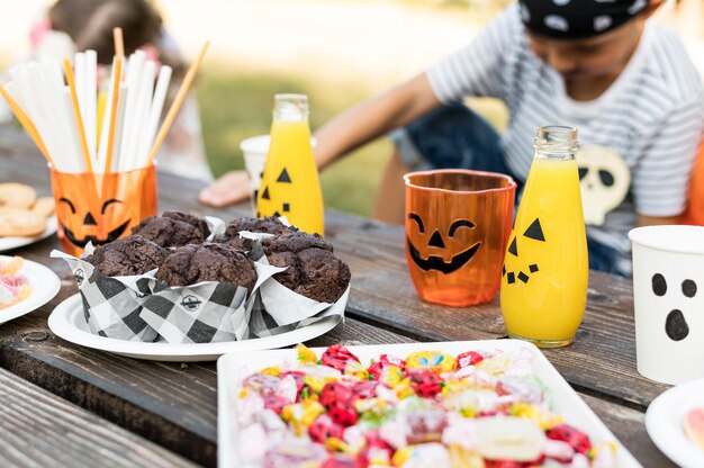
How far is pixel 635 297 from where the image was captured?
92 centimetres

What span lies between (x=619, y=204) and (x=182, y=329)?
1.22m

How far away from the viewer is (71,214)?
1.27 metres

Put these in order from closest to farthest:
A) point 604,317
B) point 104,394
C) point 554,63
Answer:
1. point 104,394
2. point 604,317
3. point 554,63

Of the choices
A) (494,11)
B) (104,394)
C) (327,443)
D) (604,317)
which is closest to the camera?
(327,443)

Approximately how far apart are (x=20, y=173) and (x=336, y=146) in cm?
72

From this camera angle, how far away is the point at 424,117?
86.7 inches

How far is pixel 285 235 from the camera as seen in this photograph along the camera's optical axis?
103 cm

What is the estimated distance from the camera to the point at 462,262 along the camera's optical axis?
44.0 inches

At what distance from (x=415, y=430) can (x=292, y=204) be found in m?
0.65

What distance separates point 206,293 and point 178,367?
90mm

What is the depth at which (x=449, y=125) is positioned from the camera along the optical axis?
2219 mm

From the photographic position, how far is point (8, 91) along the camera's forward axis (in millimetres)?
1278

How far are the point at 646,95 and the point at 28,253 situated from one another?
1.34 metres

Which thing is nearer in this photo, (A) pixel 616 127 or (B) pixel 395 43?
(A) pixel 616 127

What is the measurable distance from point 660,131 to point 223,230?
3.81ft

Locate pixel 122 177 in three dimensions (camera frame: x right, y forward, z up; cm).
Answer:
(-34, 129, 8)

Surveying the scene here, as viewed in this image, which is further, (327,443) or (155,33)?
(155,33)

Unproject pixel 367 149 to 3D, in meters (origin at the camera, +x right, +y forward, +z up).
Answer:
(0.10, 5.41, 0.53)

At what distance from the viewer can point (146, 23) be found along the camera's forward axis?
10.2 ft

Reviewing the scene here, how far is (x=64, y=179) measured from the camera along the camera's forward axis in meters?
1.26

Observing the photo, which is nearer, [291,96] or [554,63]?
[291,96]

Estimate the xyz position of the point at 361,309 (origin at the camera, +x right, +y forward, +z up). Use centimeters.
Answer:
(1, 115, -10)
